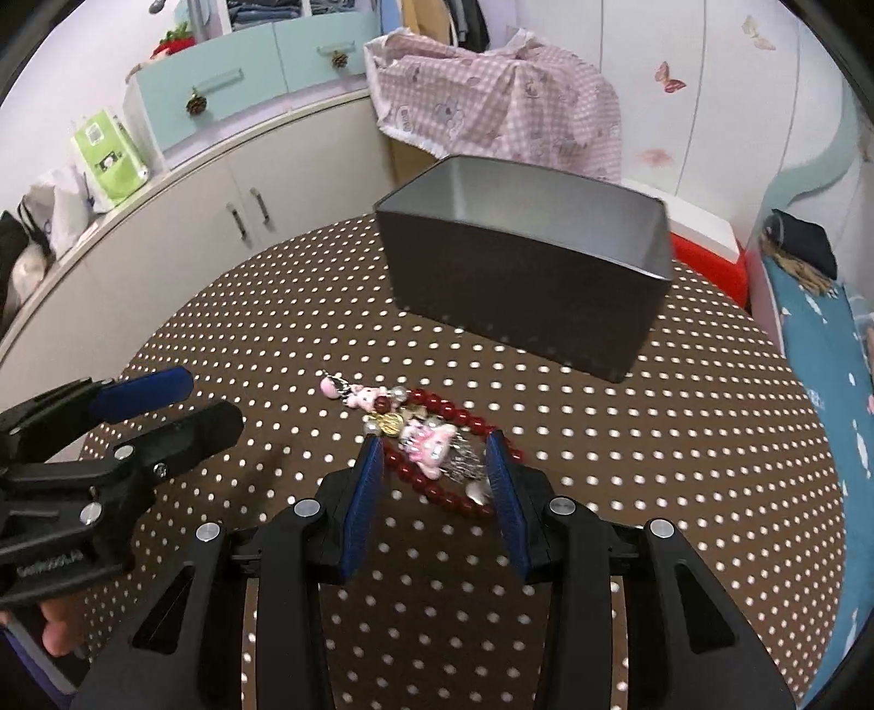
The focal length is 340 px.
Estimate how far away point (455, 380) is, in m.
0.170
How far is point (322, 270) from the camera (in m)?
0.244
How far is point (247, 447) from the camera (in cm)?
15.6
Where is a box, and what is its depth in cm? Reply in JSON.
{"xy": [556, 265], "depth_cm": 12.7}
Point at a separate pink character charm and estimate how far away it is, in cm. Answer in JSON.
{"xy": [426, 444], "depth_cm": 13.5}
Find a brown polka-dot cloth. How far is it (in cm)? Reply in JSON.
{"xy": [711, 439], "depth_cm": 12.9}
